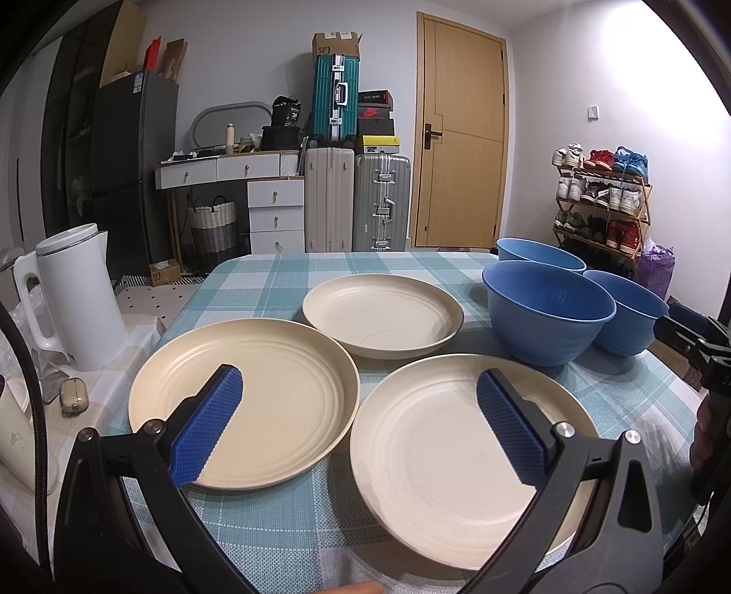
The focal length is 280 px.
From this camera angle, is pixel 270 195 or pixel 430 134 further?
pixel 430 134

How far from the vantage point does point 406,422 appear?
19.0cm

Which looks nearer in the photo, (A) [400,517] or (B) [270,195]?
(A) [400,517]

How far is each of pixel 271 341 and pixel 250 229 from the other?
4.804 feet

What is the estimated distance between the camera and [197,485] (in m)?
0.127

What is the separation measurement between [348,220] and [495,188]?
149.2cm

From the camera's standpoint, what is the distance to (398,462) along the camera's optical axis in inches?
6.21

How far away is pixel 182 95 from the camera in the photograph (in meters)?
1.429

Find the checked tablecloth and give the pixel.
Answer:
(283, 525)

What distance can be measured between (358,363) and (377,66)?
2.235 meters

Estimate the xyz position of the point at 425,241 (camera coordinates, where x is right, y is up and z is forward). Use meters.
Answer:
(0.576, 0.371, 2.317)

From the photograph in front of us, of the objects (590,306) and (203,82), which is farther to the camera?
(203,82)

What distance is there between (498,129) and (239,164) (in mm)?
2140

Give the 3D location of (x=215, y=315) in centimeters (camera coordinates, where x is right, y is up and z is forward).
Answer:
(-18.6, -4.0, 33.4)

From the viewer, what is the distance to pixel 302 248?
5.528ft

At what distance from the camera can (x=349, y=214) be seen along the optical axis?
5.374ft

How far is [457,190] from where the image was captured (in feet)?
7.138

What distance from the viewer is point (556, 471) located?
0.045 m
